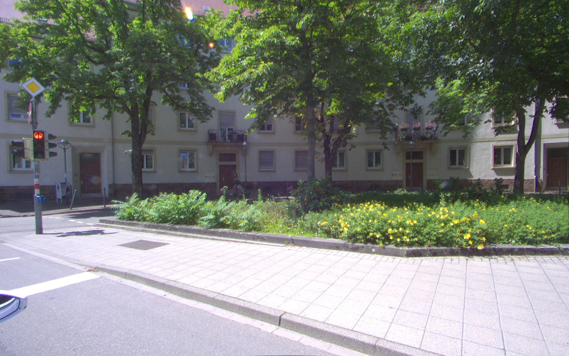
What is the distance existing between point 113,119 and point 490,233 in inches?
887

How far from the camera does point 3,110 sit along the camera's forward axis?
17561 millimetres

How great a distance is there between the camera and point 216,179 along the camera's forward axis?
2315cm

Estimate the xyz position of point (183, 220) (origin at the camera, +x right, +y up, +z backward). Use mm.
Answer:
(-2924, -1041, -8395)

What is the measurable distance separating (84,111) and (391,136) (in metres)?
22.9

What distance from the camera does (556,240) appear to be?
4.75 metres

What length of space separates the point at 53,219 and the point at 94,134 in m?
10.2

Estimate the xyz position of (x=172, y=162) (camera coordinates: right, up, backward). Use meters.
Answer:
(-8.51, 1.54, -22.14)

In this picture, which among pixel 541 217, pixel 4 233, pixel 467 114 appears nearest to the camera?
pixel 541 217

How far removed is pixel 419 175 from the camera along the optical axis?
23.8 meters

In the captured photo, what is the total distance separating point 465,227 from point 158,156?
21.1 m

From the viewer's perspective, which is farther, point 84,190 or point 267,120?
point 84,190

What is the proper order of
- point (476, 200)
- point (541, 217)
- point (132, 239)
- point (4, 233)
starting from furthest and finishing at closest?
1. point (4, 233)
2. point (476, 200)
3. point (132, 239)
4. point (541, 217)

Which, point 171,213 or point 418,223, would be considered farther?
point 171,213

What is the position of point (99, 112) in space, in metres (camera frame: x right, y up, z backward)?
(-12.82, 4.70, -20.09)

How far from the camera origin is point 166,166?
72.0ft

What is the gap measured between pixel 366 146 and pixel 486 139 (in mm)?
8883

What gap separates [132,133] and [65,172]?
15.8 feet

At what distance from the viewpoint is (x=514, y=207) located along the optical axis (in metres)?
6.08

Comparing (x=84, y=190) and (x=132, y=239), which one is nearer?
(x=132, y=239)

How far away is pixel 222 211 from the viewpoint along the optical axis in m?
7.87

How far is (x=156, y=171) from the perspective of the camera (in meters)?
21.7

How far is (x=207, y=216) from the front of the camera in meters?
7.89
